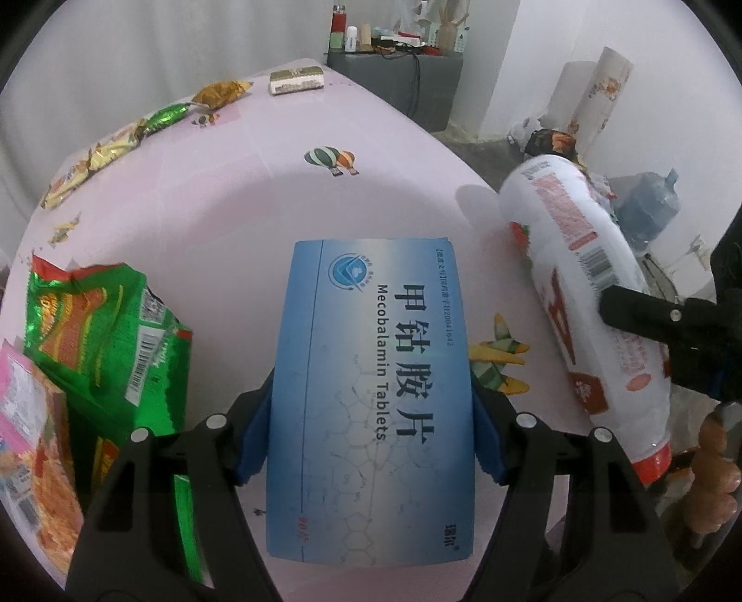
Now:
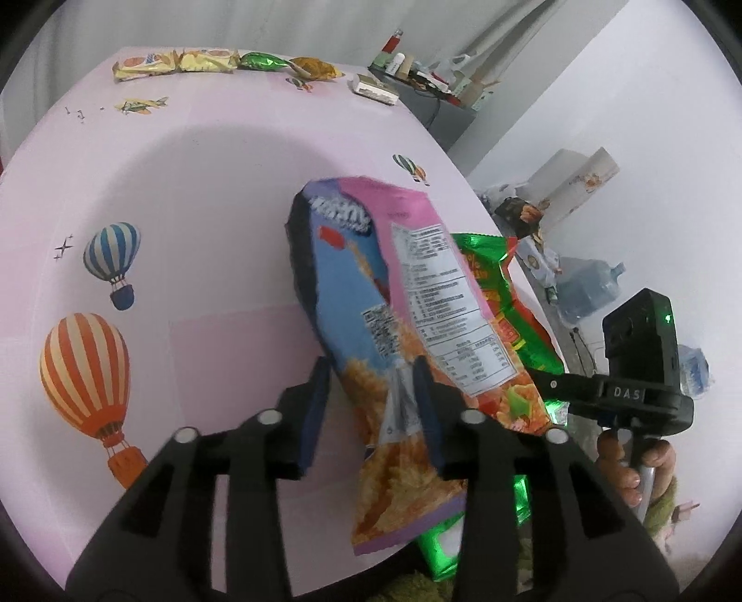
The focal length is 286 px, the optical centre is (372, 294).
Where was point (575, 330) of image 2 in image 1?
[647, 256]
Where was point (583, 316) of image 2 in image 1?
[651, 240]
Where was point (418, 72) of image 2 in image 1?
[381, 37]
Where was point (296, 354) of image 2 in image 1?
hidden
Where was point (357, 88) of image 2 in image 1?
[273, 89]
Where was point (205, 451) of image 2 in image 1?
on the gripper
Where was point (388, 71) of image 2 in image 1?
[347, 48]
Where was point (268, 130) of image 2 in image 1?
[152, 204]
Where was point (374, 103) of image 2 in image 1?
[299, 96]
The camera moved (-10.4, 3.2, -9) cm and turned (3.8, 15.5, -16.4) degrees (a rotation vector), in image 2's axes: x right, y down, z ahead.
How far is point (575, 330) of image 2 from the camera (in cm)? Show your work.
Match in image 1: (647, 256)
Lens distortion: too large to triangulate
Depth by eye ≈ 138.0 cm
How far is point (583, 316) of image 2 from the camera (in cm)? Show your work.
Match in image 1: (651, 240)
Lens distortion: too large to triangulate
Depth by eye ≈ 128.0 cm
